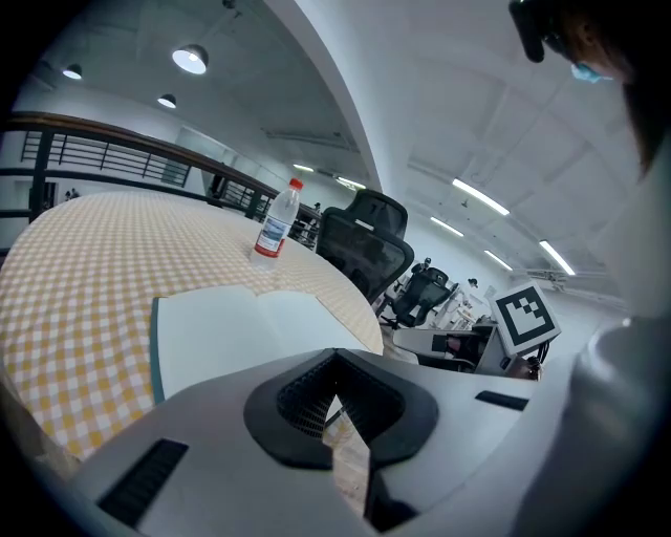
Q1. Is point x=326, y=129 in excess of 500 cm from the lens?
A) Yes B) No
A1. B) No

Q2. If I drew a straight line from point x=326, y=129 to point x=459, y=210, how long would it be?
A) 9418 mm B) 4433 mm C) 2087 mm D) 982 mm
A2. B) 4433 mm

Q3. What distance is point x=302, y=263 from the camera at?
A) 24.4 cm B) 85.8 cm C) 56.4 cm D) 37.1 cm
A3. C) 56.4 cm

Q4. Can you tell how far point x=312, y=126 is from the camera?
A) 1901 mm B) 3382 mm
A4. B) 3382 mm

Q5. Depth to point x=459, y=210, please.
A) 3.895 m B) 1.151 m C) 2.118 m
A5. A) 3.895 m

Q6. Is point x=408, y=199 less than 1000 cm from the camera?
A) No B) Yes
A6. B) Yes

